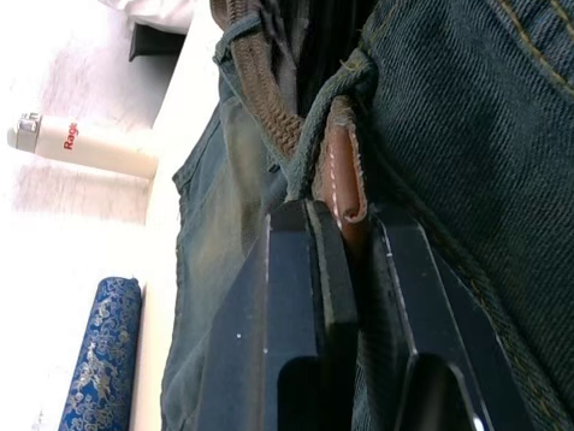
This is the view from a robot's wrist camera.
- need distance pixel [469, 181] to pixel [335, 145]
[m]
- 0.029m
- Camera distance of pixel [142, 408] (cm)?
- 51.5cm
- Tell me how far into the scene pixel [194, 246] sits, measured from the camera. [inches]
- 16.8in
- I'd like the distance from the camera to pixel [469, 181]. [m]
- 0.094m
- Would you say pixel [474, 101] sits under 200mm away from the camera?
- yep
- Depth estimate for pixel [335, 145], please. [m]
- 0.089m
